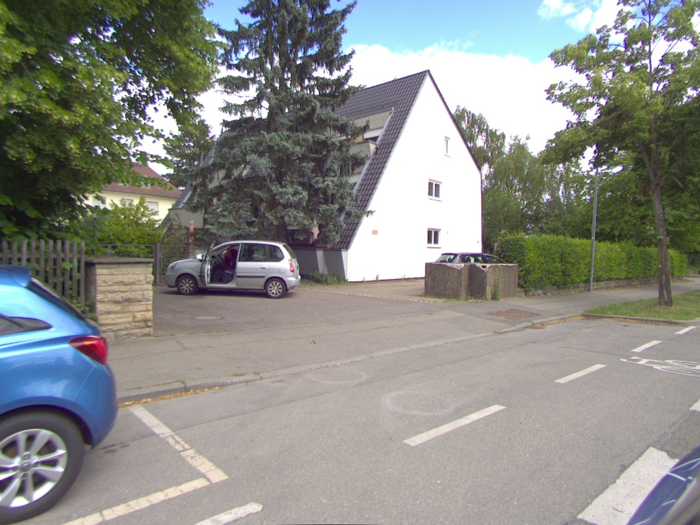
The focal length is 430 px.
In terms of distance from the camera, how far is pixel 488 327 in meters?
9.84

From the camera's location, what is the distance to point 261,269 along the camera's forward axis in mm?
12430

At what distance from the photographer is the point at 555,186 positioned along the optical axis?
116 feet

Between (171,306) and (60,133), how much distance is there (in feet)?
16.8

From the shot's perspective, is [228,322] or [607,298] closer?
[228,322]

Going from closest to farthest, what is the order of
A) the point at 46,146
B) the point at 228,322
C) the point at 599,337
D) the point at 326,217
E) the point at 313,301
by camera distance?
the point at 46,146
the point at 228,322
the point at 599,337
the point at 313,301
the point at 326,217

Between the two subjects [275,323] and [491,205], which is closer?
[275,323]

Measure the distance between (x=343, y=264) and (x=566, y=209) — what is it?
24213 millimetres

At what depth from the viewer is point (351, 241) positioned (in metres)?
19.8

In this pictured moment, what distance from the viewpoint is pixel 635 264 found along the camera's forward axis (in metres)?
23.0

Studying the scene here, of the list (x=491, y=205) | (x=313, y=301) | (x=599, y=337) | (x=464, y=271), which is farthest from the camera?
(x=491, y=205)

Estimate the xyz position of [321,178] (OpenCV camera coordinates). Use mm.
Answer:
(-1058, -2928, 15691)

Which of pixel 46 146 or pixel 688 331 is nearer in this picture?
pixel 46 146

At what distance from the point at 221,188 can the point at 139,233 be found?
5427 millimetres

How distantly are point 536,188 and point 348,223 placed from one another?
838 inches

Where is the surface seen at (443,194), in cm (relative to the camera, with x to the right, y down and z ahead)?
(559, -394, 2645)

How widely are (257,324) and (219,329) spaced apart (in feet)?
2.88

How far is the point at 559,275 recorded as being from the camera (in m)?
16.7

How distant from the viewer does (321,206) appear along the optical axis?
15.5 metres

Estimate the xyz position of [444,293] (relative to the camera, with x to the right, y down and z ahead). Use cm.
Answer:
(300, 94, 1396)

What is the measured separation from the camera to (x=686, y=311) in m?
12.5

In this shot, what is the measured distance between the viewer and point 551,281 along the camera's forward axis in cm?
1642

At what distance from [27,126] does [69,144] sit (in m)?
0.57
